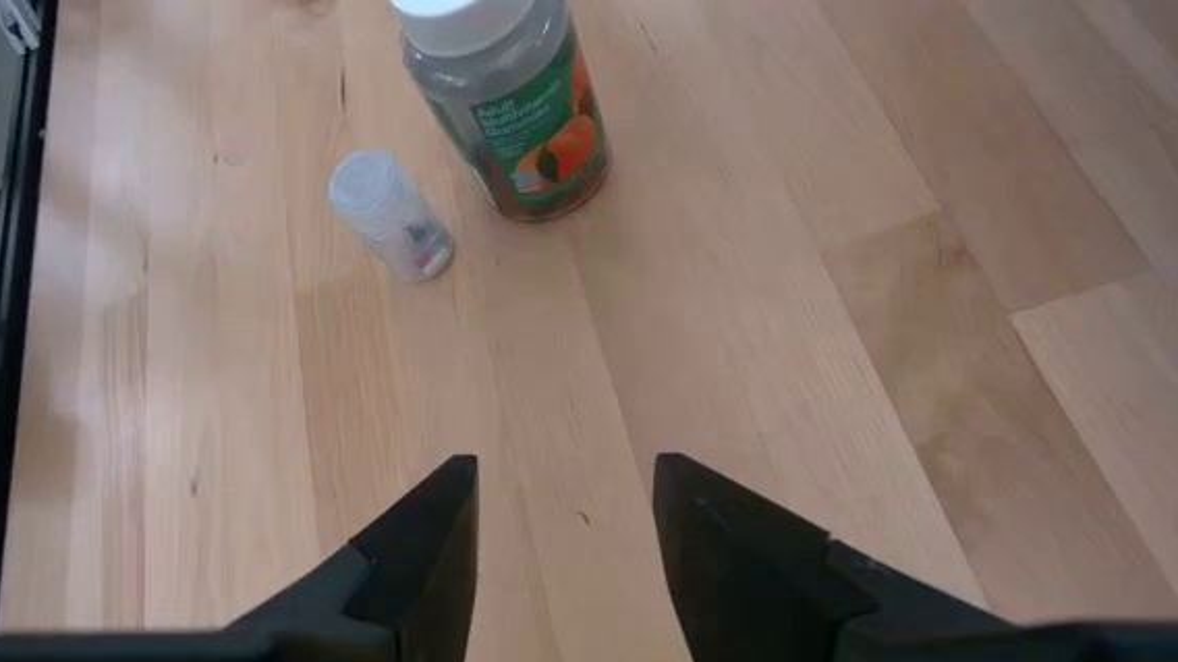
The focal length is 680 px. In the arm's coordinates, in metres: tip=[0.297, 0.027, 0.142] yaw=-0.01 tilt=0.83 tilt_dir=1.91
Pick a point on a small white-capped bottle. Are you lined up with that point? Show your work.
Small white-capped bottle: at (378, 200)
Where the gripper would land, going straight down: (690, 585)
Gap right in the picture ≈ -0.100 m
Gap up in the picture ≈ 0.144 m
Picture right, in the arm's axes = (cos(yaw), sin(yaw)) = (cos(-0.01), sin(-0.01)) = (1.000, -0.010)
Picture up, in the arm's axes = (-sin(yaw), cos(yaw)) = (0.010, 1.000)
Move = gap right × picture right + gap up × picture up = -0.100 × (1.000, -0.010) + 0.144 × (0.010, 1.000) = (-0.099, 0.145) m
New position = tip + move = (0.297, 0.027) + (-0.099, 0.145) = (0.198, 0.172) m
Distance to move = √((-0.099)² + 0.145²) = 0.176 m
Lined up (within 0.02 m)? 0.176 ≥ 0.02, so no
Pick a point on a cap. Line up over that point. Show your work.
Cap: at (432, 32)
Where the gripper would land, going straight down: (690, 585)
Gap right in the picture ≈ -0.053 m
Gap up in the picture ≈ 0.162 m
Picture right, in the arm's axes = (cos(yaw), sin(yaw)) = (cos(-0.01), sin(-0.01)) = (1.000, -0.010)
Picture up, in the arm's axes = (-sin(yaw), cos(yaw)) = (0.010, 1.000)
Move = gap right × picture right + gap up × picture up = -0.053 × (1.000, -0.010) + 0.162 × (0.010, 1.000) = (-0.051, 0.163) m
New position = tip + move = (0.297, 0.027) + (-0.051, 0.163) = (0.246, 0.190) m
Distance to move = √((-0.051)² + 0.163²) = 0.171 m
Lined up already (within 0.02 m)? 0.171 ≥ 0.02, so no
